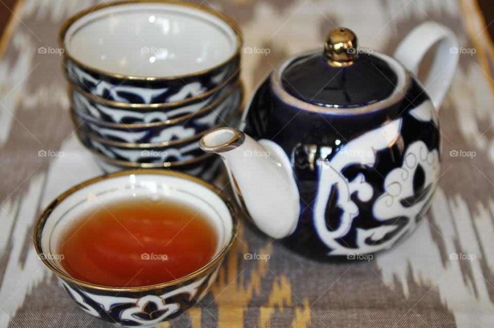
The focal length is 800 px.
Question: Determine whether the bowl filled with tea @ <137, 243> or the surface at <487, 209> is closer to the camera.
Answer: The nearer one is the bowl filled with tea @ <137, 243>.

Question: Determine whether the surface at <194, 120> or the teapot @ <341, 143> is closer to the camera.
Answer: The nearer one is the teapot @ <341, 143>.

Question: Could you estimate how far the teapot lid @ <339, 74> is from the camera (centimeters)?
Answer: About 45.3 cm.

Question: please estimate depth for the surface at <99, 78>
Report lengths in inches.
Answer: Around 19.0 in.

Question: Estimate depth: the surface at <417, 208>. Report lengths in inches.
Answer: 18.1 in or so.

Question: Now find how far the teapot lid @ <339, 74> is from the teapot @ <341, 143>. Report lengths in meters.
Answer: My estimate is 0.044 m.

